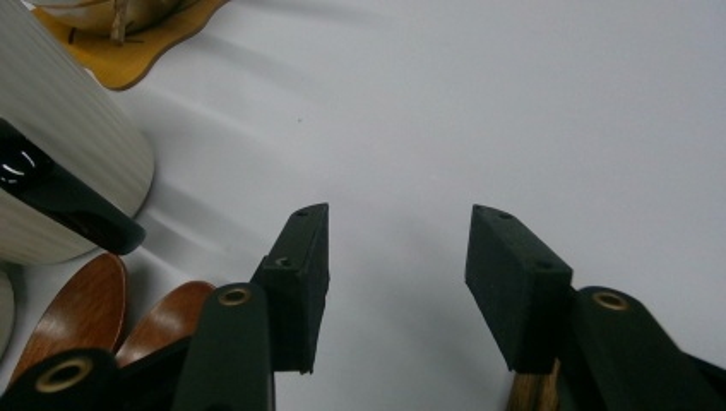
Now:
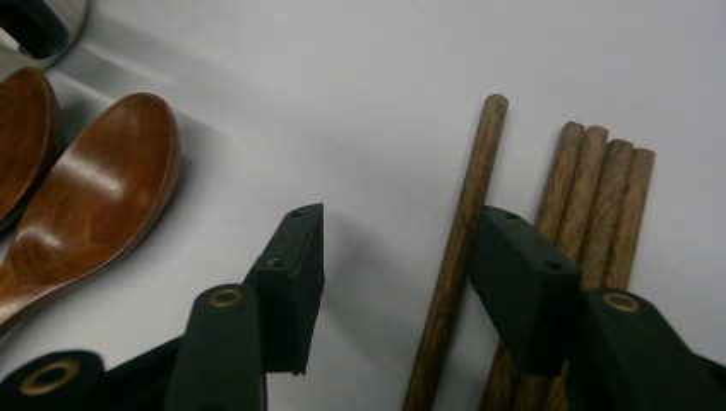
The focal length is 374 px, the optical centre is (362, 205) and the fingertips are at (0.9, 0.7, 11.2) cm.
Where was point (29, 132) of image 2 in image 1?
[105, 305]
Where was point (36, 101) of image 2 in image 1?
[114, 280]
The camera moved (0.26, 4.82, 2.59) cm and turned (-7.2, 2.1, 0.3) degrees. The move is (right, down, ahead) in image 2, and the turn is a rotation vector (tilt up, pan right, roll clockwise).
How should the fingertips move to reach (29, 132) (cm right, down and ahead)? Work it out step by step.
Same point in image 1: (105, 305)
Lens distortion: small
With the camera's turn undone = (105, 305) rotated by (7.2, -2.1, -0.3) degrees = (92, 259)
Shift in y = 259 − 132 = 127 px
Pixels from centre = 259 − 205 = 54 px
Depth = (focal length × move down − pixels from centre × move ahead) ÷ shift = (374 × 4.82 − 54 × 2.59) ÷ 127 = (1802.68 − 139.86) ÷ 127 = 1662.82 ÷ 127 = 13.1 cm
Right of the camera = (x − centre x) × depth ÷ focal length = (29 − 362) × 13.1 ÷ 374 = -11.7 cm
Down from the camera = (y − centre y) × depth ÷ focal length = (132 − 205) × 13.1 ÷ 374 = -2.6 cm
From the fingertips = (right, down, depth) − fingertips = (-11.7, -2.6, 13.1) − (0.9, 0.7, 11.2) = (-12.6, -3.3, 1.9) cm
Between the fingers? no
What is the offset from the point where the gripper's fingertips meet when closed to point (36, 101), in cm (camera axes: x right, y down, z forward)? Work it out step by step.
Same point in image 1: (114, 280)
Lens distortion: small
With the camera's turn undone = (114, 280) rotated by (7.2, -2.1, -0.3) degrees = (99, 235)
Shift in y = 235 − 101 = 134 px
Pixels from centre = 235 − 205 = 30 px
Depth = (focal length × move down − pixels from centre × move ahead) ÷ shift = (374 × 4.82 − 30 × 2.59) ÷ 134 = (1802.68 − 77.7) ÷ 134 = 1724.98 ÷ 134 = 12.9 cm
Right of the camera = (x − centre x) × depth ÷ focal length = (36 − 362) × 12.9 ÷ 374 = -11.2 cm
Down from the camera = (y − centre y) × depth ÷ focal length = (101 − 205) × 12.9 ÷ 374 = -3.6 cm
From the fingertips = (right, down, depth) − fingertips = (-11.2, -3.6, 12.9) − (0.9, 0.7, 11.2) = (-12.1, -4.3, 1.7) cm
Between the fingers? no
